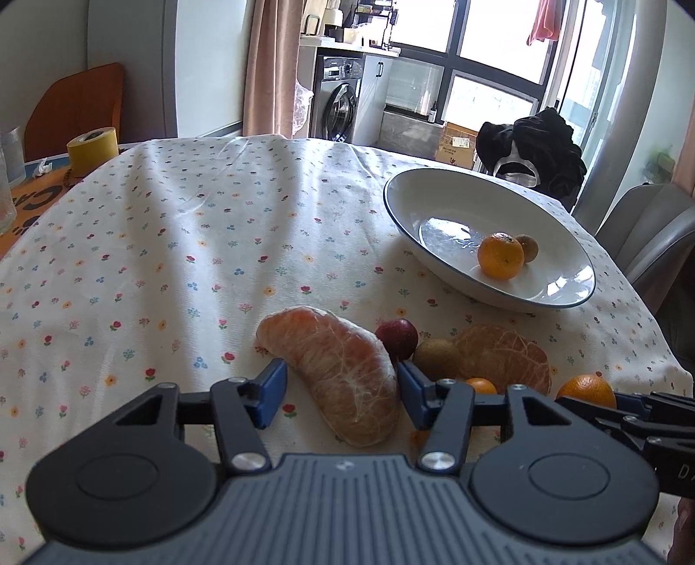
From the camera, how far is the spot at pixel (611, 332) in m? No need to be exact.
0.23
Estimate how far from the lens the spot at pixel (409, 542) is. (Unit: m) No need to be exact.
0.04
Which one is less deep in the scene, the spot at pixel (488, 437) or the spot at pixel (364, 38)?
spot at pixel (488, 437)
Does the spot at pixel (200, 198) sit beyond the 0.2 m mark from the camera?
Yes
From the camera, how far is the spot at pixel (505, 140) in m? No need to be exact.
0.99
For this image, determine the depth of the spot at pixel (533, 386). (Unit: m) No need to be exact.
0.17
